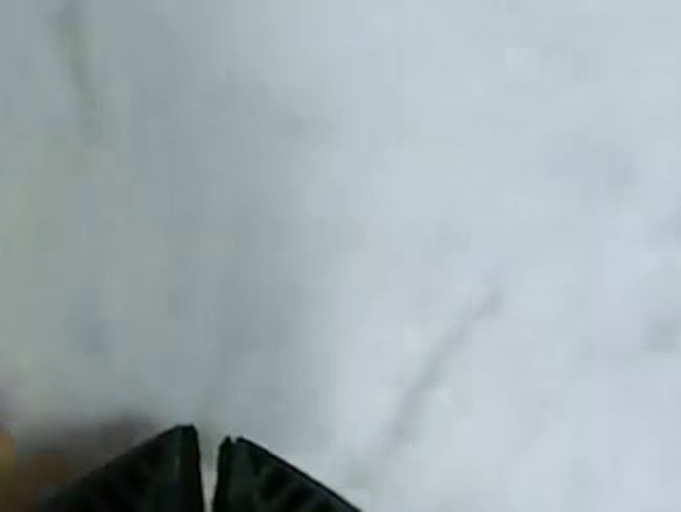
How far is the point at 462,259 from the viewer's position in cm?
11.6

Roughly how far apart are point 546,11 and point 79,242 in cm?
5.9

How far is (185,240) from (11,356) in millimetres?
26

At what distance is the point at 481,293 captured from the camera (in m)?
0.117

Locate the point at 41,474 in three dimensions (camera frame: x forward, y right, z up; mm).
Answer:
(115, -37, -27)

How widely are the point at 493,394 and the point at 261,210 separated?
0.037 m

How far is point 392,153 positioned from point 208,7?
0.026m

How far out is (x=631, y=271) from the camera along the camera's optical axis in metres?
0.118

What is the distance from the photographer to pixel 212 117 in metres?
0.110

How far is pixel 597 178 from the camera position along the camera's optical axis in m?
0.116

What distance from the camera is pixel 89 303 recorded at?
11.2 centimetres

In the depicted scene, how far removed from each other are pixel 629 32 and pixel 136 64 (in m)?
0.055

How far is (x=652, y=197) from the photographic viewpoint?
11.7cm

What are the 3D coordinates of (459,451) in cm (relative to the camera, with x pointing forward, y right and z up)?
(12.0, 1.5, -2.5)

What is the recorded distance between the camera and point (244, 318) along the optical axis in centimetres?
11.4

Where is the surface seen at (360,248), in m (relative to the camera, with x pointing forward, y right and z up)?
(0.114, 0.002, 0.001)

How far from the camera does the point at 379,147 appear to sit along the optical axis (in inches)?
4.44

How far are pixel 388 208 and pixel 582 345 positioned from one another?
30 mm
